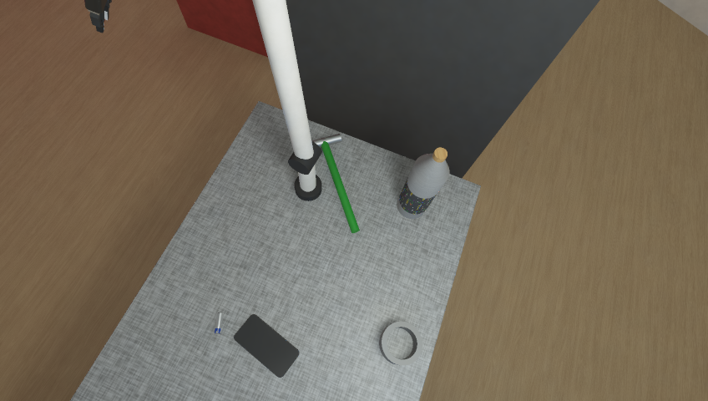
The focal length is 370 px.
Between the bottle @ (x=423, y=184) and the hammer @ (x=337, y=179), the object deeper in the scene is the hammer.
The depth of pixel (x=576, y=317) minus the depth of pixel (x=314, y=180) comes out to 59.9 centimeters.
The depth at the phone @ (x=266, y=345) is 92.4 centimeters.
Straight-line distance, the hammer @ (x=337, y=179) to the bottle @ (x=423, y=184): 30.5 centimeters.
From the viewpoint of this photo, pixel (x=298, y=127) is 77.3 centimeters away.
Measured from the camera, the closer of pixel (x=642, y=398) and pixel (x=278, y=347) is pixel (x=278, y=347).
The image puts pixel (x=300, y=69) at a depth of 137.4 centimeters.
